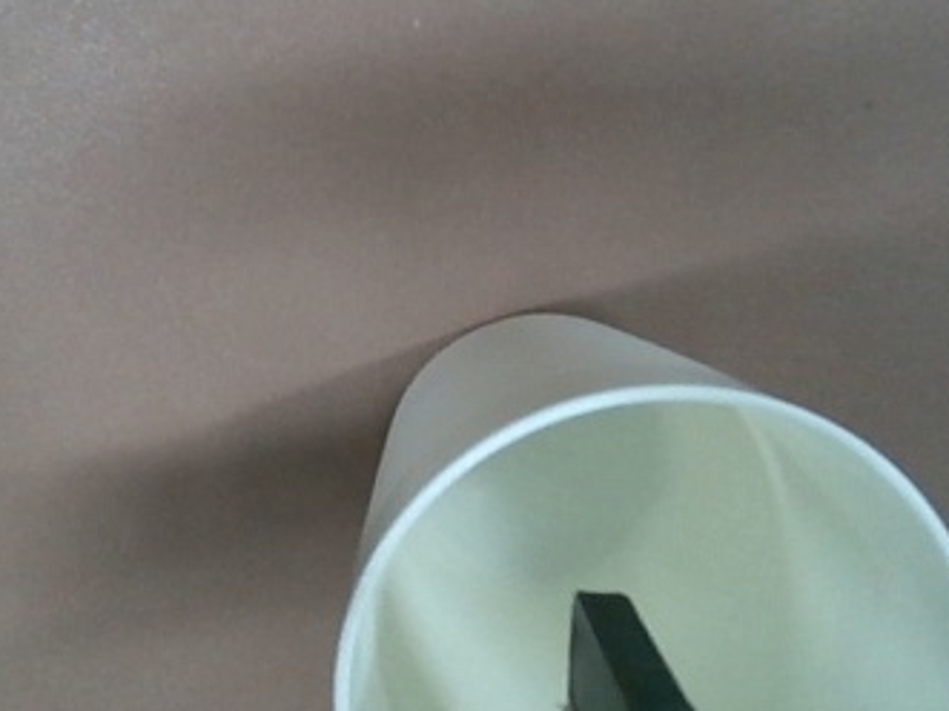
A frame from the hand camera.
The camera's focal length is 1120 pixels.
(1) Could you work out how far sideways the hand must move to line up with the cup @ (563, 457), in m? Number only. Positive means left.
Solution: -0.058
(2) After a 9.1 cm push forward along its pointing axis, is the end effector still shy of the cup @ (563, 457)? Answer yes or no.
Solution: No.
